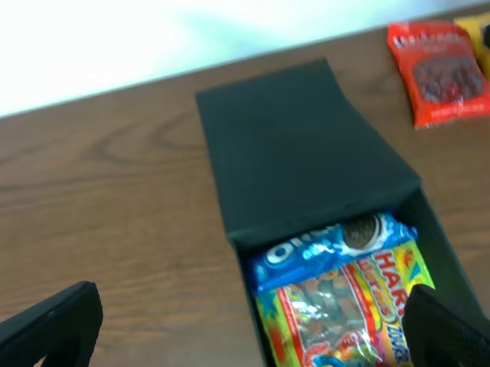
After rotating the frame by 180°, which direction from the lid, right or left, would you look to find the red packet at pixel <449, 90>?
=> Left.
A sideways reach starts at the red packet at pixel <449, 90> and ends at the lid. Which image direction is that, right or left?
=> Left.
